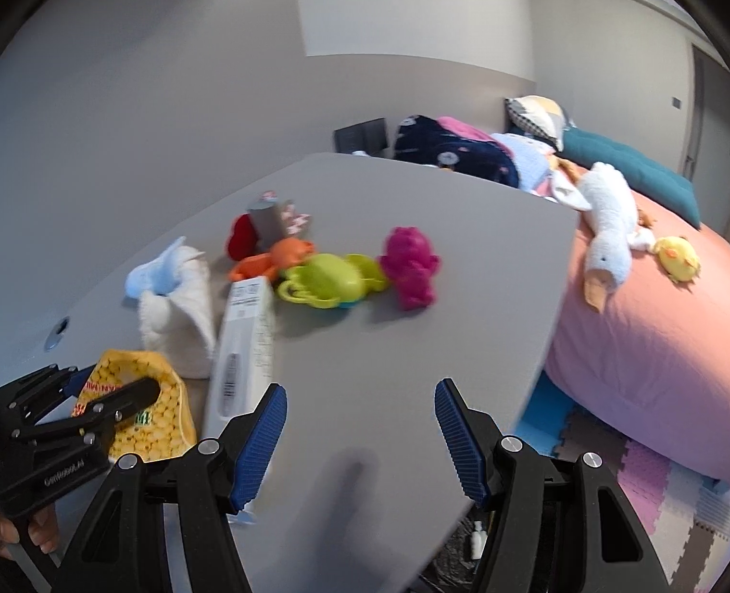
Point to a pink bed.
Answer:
[649, 336]

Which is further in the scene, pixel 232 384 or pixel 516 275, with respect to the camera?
pixel 516 275

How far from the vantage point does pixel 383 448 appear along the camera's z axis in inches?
5.61

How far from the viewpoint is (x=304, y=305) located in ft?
0.752

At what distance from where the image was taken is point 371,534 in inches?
4.27

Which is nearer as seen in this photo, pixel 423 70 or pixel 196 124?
pixel 196 124

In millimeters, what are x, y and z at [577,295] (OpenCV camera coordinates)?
(549, -12, 619)

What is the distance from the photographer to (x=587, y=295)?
57.3 cm

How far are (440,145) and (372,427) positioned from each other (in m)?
0.625

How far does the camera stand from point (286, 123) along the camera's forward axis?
475 millimetres

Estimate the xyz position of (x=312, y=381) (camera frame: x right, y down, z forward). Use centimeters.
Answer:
(-3.3, 5.3, 17.8)

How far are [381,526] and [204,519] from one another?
0.333ft

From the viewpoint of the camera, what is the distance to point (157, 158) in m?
0.324

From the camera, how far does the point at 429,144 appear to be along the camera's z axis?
0.604 m

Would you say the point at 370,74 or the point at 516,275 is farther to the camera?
the point at 370,74

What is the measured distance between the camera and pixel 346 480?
5.15 inches

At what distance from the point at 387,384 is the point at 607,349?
2.616 feet

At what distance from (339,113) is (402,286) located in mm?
534
